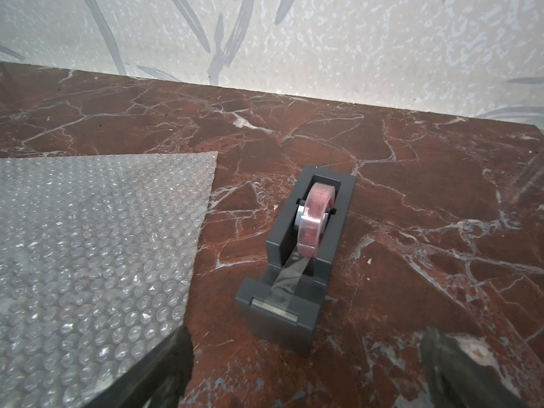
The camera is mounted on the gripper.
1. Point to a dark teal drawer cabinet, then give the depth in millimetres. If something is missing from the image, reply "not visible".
not visible
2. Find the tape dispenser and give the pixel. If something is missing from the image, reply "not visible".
x=295, y=268
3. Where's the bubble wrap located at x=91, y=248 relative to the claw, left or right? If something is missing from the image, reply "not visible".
left
